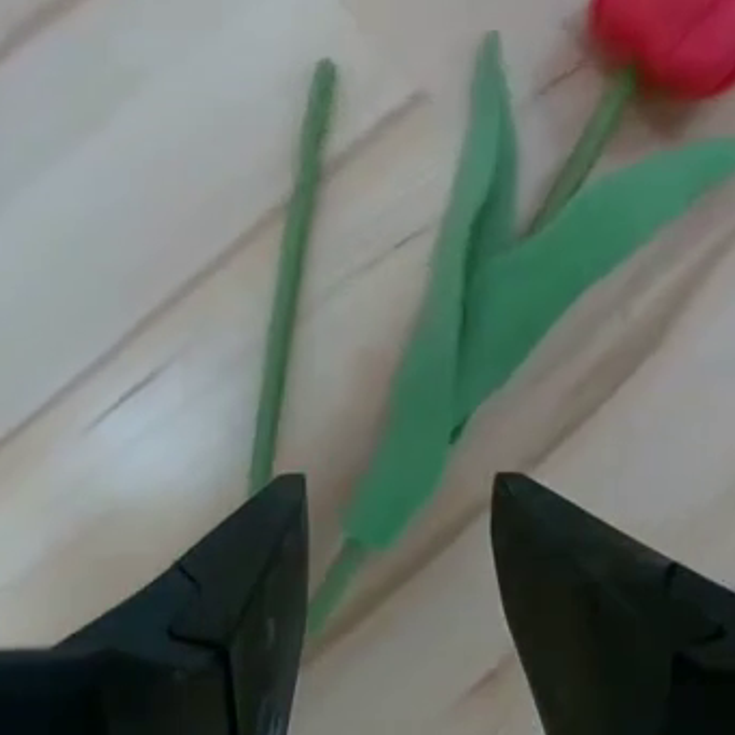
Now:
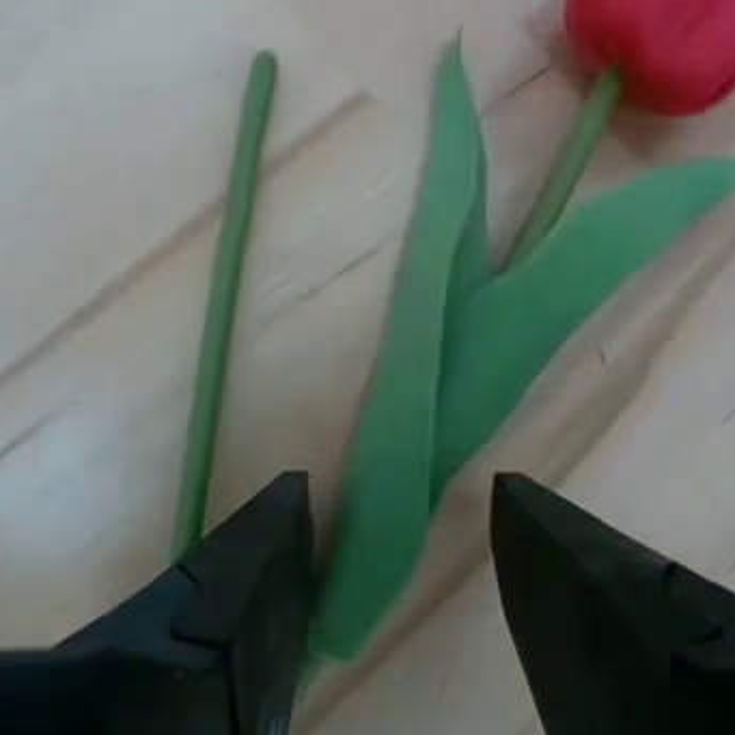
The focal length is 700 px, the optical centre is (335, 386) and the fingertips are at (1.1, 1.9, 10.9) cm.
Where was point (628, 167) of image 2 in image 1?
[647, 148]
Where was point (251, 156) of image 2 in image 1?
[310, 159]
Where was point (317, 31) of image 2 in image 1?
[380, 46]
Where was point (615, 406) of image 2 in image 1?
[636, 358]
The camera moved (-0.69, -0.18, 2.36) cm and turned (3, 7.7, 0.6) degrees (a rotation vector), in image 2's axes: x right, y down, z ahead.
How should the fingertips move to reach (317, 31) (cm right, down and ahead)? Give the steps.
In image 1: (380, 46)
Lens distortion: small
Corrected for the turn = (380, 46) rotated by (-3, -7.7, -0.6) degrees = (283, 90)
Parallax in y = 90 − 31 = 59 px
Pixels from centre = 90 − 386 = -296 px
Depth = (focal length × move down − pixels from centre × move ahead) / parallax = (700 × (-0.18) − (-296) × 2.36) / 59 = (-126 − (-698.56)) / 59 = 572.56 / 59 = 9.7 cm
Right of the camera = (x − centre x) × depth / focal length = (317 − 335) × 9.7 / 700 = -0.2 cm
Down from the camera = (y − centre y) × depth / focal length = (31 − 386) × 9.7 / 700 = -4.9 cm
From the fingertips = (right, down, depth) − fingertips = (-0.2, -4.9, 9.7) − (1.1, 1.9, 10.9) = (-1.3, -6.8, -1.2) cm
Between the fingers? no
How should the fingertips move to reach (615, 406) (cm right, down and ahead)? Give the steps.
In image 1: (636, 358)
Lens distortion: small
Corrected for the turn = (636, 358) rotated by (-3, -7.7, -0.6) degrees = (530, 393)
Parallax in x = 530 − 615 = -85 px
Pixels from centre = 530 − 335 = 195 px
Depth = (focal length × move right − pixels from centre × move ahead) / parallax = (700 × (-0.69) − 195 × 2.36) / (-85) = (-483 − 460.2) / (-85) = -943.2 / (-85) = 11.1 cm
Right of the camera = (x − centre x) × depth / focal length = (615 − 335) × 11.1 / 700 = 4.4 cm
Down from the camera = (y − centre y) × depth / focal length = (406 − 386) × 11.1 / 700 = 0.3 cm
From the fingertips = (right, down, depth) − fingertips = (4.4, 0.3, 11.1) − (1.1, 1.9, 10.9) = (3.3, -1.6, 0.2) cm
Between the fingers? maybe
